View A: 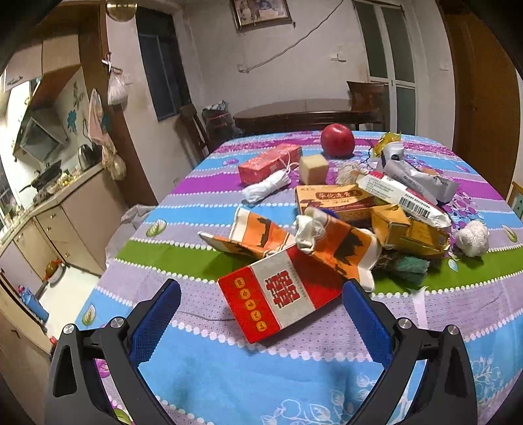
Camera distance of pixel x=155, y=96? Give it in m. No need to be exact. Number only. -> 1.3
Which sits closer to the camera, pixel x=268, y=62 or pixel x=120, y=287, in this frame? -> pixel x=120, y=287
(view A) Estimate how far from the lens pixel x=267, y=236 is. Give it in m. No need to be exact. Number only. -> 0.2
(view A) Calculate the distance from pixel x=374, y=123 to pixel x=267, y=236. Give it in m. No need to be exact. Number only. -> 2.1
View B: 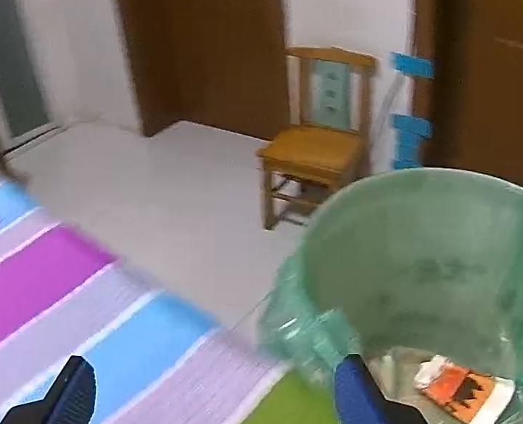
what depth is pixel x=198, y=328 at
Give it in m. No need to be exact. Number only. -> 0.2
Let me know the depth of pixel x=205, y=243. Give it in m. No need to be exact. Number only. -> 1.4
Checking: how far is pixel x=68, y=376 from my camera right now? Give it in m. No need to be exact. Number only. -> 0.1
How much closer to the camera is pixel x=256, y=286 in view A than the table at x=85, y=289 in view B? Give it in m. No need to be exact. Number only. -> 0.1
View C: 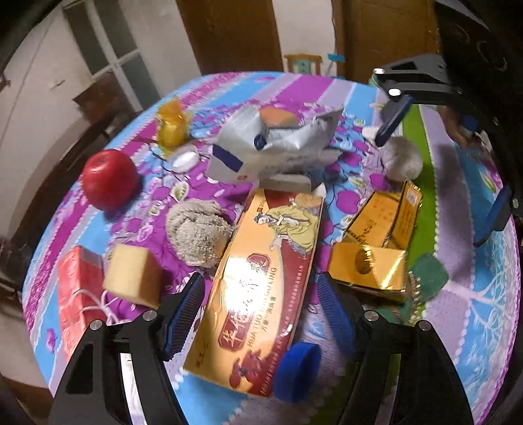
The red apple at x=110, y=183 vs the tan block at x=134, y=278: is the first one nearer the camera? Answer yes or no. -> No
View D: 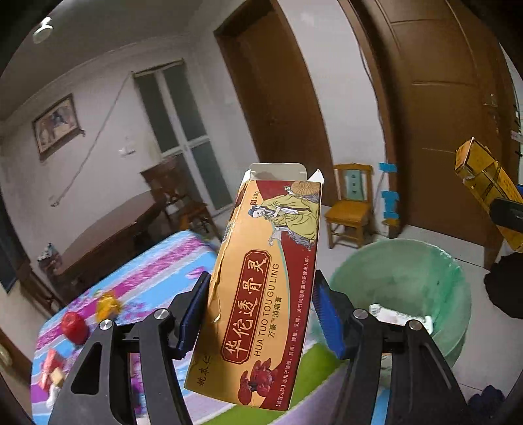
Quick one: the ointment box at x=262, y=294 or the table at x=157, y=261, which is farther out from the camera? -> table
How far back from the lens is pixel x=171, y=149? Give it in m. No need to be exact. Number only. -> 2.0
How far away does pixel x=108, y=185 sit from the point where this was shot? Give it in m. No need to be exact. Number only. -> 1.6
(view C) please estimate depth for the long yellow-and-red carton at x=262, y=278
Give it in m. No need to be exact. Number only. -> 0.1
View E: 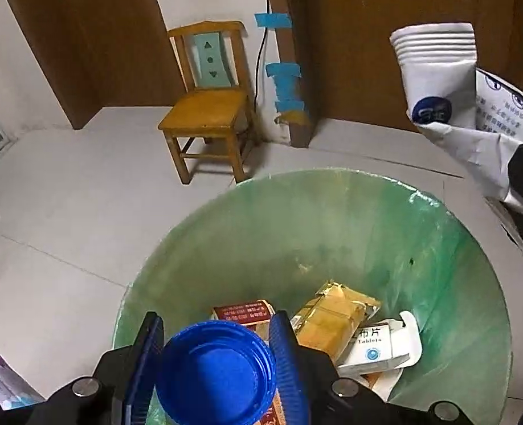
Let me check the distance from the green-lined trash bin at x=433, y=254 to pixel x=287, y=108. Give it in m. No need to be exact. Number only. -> 1.1
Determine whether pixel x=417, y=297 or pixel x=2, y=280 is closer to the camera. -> pixel x=417, y=297
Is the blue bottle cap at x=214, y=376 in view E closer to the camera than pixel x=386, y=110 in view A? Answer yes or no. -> Yes
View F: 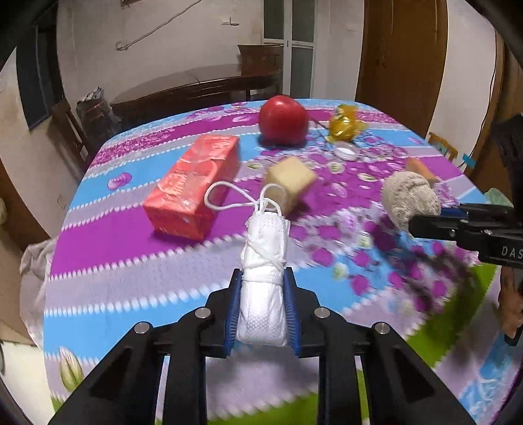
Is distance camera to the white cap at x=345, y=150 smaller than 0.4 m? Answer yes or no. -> Yes
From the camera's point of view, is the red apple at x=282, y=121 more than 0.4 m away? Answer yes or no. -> No
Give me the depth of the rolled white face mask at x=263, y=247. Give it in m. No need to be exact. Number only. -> 0.1
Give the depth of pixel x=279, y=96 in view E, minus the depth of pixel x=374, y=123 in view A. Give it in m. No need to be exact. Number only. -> -0.5
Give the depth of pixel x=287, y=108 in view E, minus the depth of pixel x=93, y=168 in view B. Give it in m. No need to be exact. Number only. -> -0.6
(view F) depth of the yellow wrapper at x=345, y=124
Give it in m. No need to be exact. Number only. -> 0.3
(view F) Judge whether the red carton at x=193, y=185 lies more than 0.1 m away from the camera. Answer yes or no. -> Yes
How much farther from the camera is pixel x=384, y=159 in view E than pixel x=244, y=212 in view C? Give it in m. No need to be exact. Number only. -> 1.1
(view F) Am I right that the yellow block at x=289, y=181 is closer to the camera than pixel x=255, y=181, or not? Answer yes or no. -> Yes
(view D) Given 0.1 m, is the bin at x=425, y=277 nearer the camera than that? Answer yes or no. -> No
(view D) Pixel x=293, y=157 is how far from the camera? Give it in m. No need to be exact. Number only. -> 1.8
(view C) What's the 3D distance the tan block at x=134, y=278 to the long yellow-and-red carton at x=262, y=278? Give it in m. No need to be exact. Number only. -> 0.1
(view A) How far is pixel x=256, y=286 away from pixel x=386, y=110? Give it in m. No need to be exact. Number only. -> 2.5
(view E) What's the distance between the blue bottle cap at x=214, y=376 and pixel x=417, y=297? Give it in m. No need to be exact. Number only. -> 0.2
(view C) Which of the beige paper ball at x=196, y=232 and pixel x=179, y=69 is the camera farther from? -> pixel x=179, y=69
